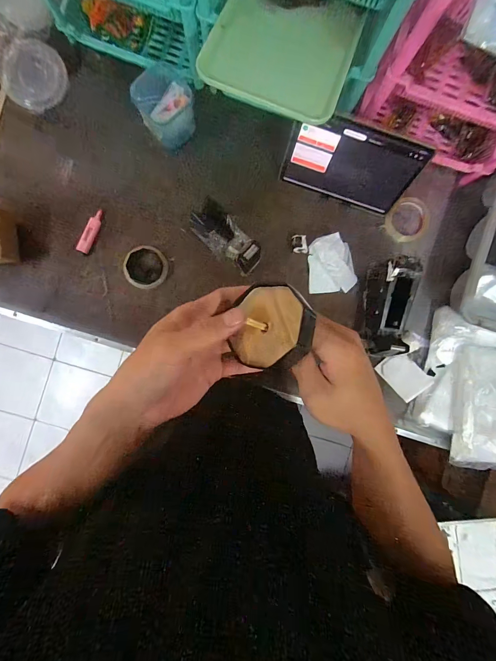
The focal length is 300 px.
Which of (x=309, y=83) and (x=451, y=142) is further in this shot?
(x=451, y=142)

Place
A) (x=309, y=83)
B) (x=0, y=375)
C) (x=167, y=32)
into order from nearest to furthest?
(x=309, y=83), (x=167, y=32), (x=0, y=375)

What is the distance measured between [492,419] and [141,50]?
109.1 cm

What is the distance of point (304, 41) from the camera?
19.79 inches

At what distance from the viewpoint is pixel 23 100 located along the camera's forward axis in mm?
650

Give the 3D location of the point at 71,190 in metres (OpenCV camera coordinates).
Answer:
(-0.378, -0.300, 0.650)

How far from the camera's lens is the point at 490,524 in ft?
2.278

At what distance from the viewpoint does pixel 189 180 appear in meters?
0.659

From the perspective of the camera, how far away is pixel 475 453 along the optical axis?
64.1 cm

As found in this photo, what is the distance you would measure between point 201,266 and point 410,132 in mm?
546

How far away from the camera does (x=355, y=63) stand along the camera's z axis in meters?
0.491

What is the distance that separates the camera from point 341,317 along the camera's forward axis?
2.267 feet

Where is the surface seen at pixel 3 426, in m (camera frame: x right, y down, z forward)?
(-1.329, 0.519, 1.647)

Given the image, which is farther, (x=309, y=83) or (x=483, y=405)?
(x=483, y=405)

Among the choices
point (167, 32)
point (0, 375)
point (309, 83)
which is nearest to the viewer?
point (309, 83)

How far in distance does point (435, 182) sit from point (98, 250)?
0.773 m

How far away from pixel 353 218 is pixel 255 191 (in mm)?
226

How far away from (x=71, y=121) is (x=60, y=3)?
18.9 cm

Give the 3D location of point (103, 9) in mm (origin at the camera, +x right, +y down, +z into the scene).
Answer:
(-287, -637, 603)

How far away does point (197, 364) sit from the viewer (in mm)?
282

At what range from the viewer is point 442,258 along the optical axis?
68.7 cm

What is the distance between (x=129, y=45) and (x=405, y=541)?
98.1cm
